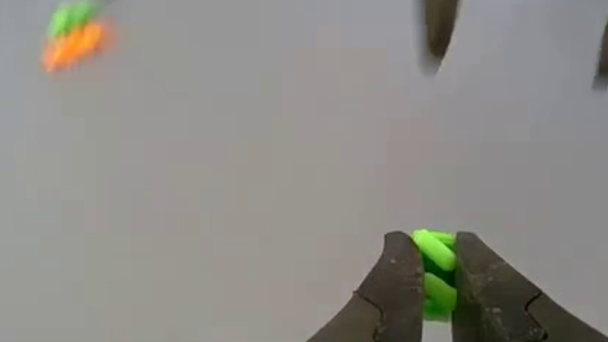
What's the range from the camera to the bright green trinket near (x=435, y=267)? Measure in inches.
Answer: 3.4
How far is the surface at (x=280, y=112) from me, looking through this camera? Measure in inches.
Answer: 12.1
